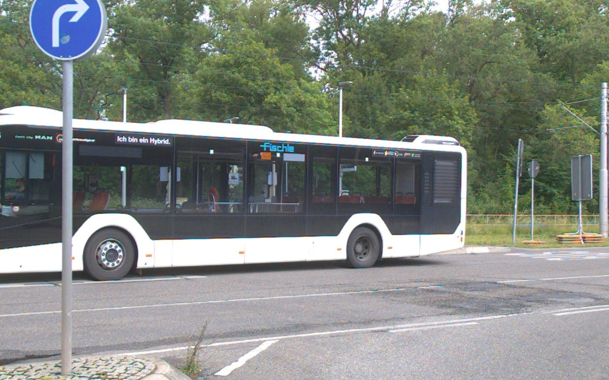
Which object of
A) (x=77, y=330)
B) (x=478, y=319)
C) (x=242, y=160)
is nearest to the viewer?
(x=77, y=330)

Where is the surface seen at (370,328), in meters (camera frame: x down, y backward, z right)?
(1.59, -8.94, 0.79)

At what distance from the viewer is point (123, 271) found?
14.0 meters

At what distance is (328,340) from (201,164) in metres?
9.96

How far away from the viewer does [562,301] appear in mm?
11630

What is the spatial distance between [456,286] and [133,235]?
610cm

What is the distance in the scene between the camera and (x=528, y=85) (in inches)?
2645

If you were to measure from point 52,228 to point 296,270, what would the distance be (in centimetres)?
540

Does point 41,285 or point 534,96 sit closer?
point 41,285

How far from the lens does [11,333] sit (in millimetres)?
8387

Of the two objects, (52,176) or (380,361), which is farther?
(52,176)

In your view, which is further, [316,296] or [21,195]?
[21,195]

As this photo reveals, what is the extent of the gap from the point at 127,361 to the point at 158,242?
8255mm

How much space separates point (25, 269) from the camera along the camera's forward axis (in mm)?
12987

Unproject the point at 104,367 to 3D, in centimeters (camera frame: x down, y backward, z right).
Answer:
(139, -608, -165)

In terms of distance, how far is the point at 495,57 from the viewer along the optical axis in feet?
202

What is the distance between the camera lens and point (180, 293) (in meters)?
12.2

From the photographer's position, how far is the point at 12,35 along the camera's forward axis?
197 feet

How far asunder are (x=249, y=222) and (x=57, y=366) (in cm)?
946

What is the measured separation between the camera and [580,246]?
2585cm

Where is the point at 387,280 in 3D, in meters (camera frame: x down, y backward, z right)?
(1.71, -14.59, 1.65)

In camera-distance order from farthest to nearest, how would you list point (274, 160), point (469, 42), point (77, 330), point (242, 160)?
point (469, 42) → point (274, 160) → point (242, 160) → point (77, 330)

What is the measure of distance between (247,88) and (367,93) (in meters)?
27.4
